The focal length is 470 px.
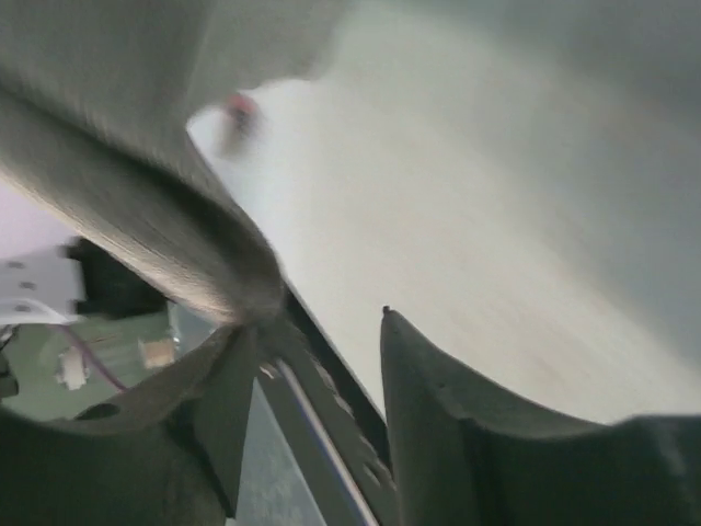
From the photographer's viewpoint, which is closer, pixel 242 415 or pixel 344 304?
pixel 242 415

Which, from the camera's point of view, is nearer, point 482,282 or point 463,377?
point 463,377

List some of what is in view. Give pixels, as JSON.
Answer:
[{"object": "napkin", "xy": [73, 132]}]

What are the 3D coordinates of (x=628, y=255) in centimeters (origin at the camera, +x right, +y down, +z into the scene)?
(8.0, -0.2, 14.0)

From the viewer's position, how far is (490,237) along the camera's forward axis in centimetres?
18.3

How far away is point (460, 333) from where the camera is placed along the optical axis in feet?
0.677

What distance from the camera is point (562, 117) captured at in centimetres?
15.0

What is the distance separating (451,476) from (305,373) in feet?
0.973

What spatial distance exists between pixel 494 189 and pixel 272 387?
0.312 metres

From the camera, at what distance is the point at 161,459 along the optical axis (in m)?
0.059

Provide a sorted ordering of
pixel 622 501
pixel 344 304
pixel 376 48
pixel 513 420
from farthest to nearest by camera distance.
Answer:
pixel 344 304, pixel 376 48, pixel 513 420, pixel 622 501

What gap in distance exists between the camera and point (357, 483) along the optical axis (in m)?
0.312

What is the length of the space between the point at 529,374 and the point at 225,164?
36.1 centimetres

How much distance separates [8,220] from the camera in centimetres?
64.6

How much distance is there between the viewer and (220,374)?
93 millimetres

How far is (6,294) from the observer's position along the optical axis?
1.124 feet

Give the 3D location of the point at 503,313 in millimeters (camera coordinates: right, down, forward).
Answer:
(58, 19, 184)

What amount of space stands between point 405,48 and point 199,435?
0.605 feet
